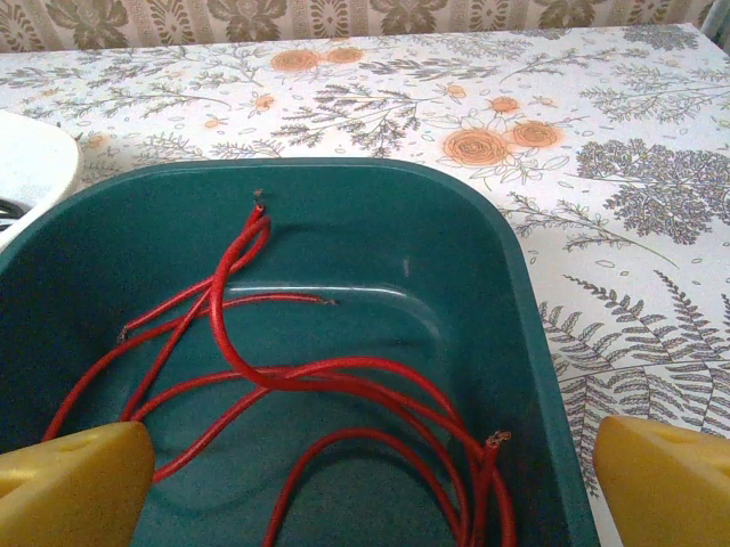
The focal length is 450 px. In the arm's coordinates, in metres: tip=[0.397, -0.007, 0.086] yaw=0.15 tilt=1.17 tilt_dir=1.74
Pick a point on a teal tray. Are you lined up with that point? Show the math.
Teal tray: pixel (514, 286)
Going straight down, the gripper lands at: (381, 522)
Gap right in the image ≈ 0.040 m
Gap up in the image ≈ 0.044 m
Image right, in the arm's axes = (cos(yaw), sin(yaw)) = (cos(0.15), sin(0.15)) = (0.989, 0.149)
Image up, in the arm's axes = (-sin(yaw), cos(yaw)) = (-0.149, 0.989)
Move = gap right × image right + gap up × image up = 0.040 × (0.989, 0.149) + 0.044 × (-0.149, 0.989) = (0.033, 0.049) m
Goal = tip + move = (0.397, -0.007) + (0.033, 0.049) = (0.430, 0.042) m
Length of the move = √(0.033² + 0.049²) = 0.059 m
Lined up (within 0.02 m)? 0.059 ≥ 0.02, so no
